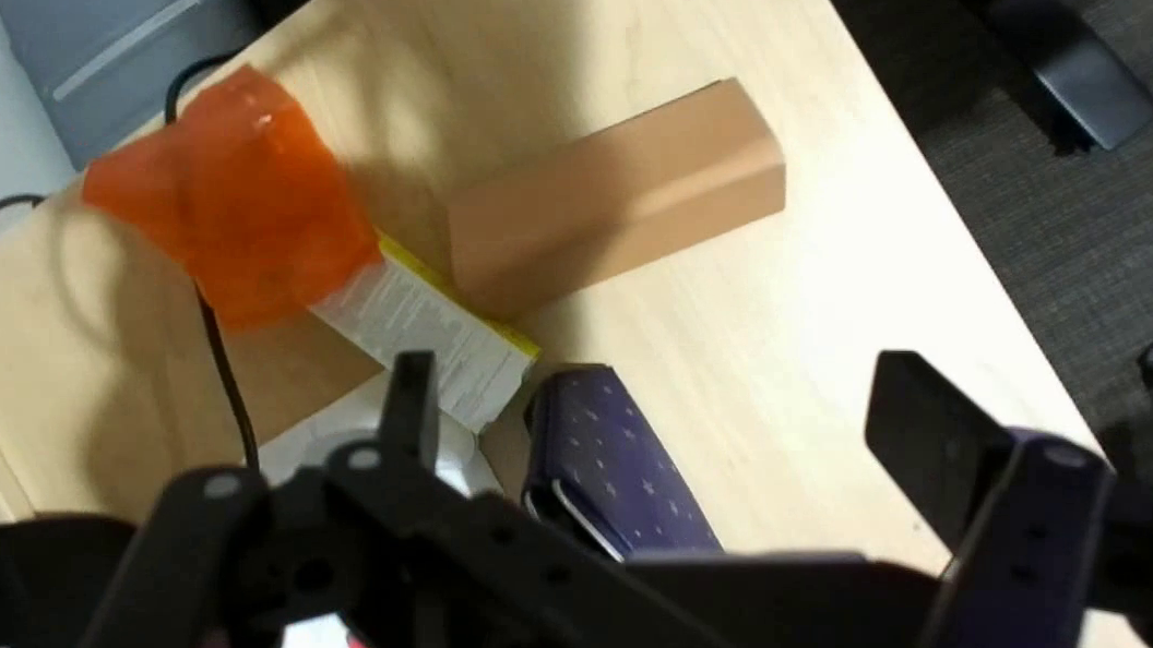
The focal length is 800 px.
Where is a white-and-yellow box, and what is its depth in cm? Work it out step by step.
Position in the image: (450, 335)
Opposite edges: (355, 279), (513, 396)
Apparent span = sqrt((513 - 355)^2 + (396 - 279)^2) = 197 px
Physical span ≈ 10.4 cm
Distance = focal length * physical span / apparent span = 800 * 10.4 / 197 = 42.2 cm
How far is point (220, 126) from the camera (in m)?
0.412
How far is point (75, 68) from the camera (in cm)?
112.2
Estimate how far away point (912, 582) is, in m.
0.093
